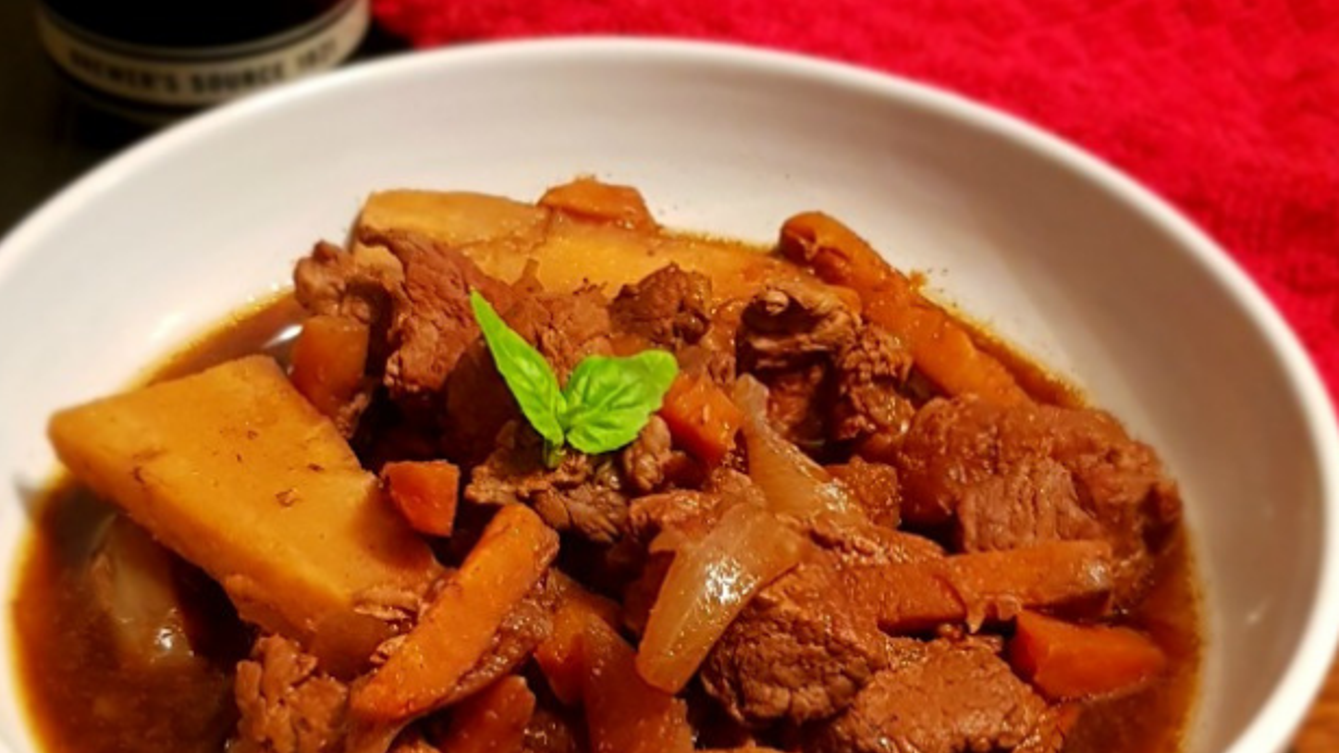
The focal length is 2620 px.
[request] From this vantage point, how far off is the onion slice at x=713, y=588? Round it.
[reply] roughly 0.34 m
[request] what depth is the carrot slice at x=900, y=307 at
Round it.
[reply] roughly 0.40 m
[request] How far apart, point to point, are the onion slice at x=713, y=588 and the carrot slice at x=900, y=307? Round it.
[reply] roughly 0.08 m
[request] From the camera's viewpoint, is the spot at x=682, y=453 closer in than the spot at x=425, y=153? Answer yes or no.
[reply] yes
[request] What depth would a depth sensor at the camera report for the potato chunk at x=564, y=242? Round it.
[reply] roughly 0.41 m
